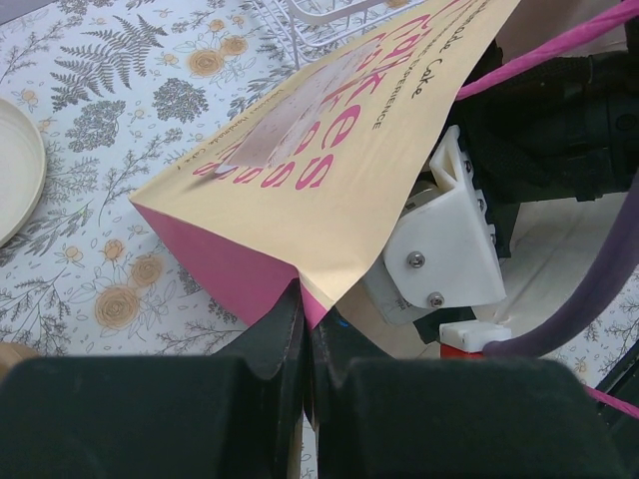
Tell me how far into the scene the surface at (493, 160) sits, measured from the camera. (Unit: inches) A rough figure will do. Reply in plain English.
The surface at (493, 160) lies at roughly 7 in from the camera.
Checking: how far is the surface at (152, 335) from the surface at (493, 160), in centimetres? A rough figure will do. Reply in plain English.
The straight-line distance between the surface at (152, 335) and the surface at (493, 160) is 31 cm.
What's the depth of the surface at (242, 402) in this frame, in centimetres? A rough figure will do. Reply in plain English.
From the lens, the surface at (242, 402) is about 4 cm away.
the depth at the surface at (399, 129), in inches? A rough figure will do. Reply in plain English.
The distance from the camera to the surface at (399, 129) is 6 in.
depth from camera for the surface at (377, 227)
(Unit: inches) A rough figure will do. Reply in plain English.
From the viewpoint of this photo, the surface at (377, 227) is 5 in away.
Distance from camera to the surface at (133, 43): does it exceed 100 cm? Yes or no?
no
